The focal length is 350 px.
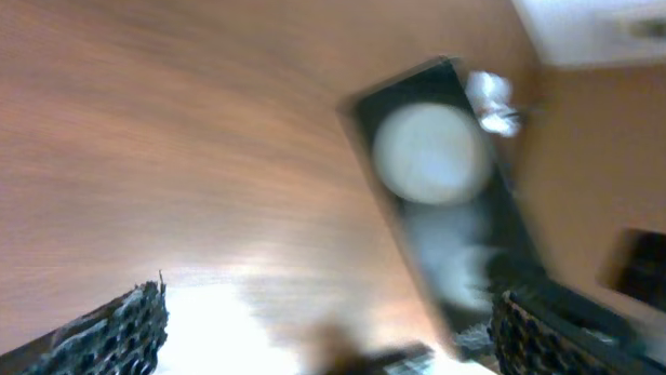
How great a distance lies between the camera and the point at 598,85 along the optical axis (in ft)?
2.854

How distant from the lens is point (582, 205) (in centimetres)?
83.5

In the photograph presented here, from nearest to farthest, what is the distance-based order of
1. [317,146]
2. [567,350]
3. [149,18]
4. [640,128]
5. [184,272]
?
[567,350], [149,18], [184,272], [317,146], [640,128]

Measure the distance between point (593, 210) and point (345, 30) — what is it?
0.776 metres

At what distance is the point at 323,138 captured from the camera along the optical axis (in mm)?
387

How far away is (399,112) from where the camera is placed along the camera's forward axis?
19.2cm

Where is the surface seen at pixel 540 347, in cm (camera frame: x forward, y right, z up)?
(7.9, 4.7, -3.6)

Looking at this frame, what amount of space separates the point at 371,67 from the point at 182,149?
0.244m

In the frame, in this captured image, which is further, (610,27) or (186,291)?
(610,27)

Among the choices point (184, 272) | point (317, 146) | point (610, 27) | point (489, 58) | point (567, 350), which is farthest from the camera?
point (610, 27)

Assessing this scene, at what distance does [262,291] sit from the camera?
0.366 m

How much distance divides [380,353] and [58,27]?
54.9 centimetres

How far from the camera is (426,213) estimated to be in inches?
7.62

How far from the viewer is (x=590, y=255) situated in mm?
797

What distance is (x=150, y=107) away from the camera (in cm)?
26.3

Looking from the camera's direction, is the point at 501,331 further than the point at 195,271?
No

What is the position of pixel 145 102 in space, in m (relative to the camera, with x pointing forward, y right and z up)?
(0.260, -0.139, 0.063)

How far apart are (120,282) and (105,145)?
10.6 centimetres

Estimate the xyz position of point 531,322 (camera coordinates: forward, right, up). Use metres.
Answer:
(0.081, 0.047, -0.032)

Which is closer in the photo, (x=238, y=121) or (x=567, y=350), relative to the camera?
(x=567, y=350)

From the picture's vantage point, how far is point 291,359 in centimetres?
41.6

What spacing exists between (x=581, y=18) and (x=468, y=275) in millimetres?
791

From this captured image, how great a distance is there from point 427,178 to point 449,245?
0.129 ft
